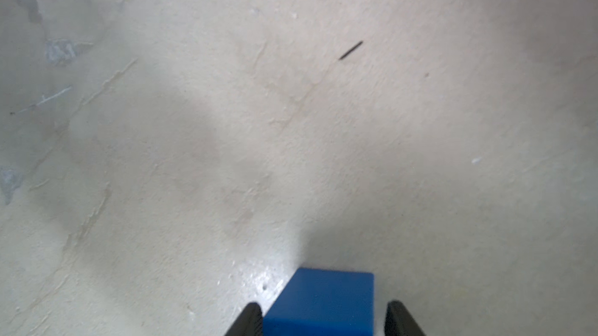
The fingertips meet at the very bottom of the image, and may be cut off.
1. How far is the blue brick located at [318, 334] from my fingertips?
0.6 inches
